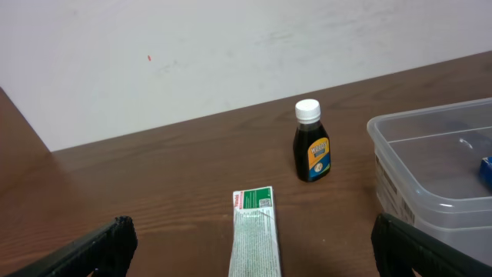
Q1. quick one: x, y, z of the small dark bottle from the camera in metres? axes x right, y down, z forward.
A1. (0.082, 0.009, 0.319)

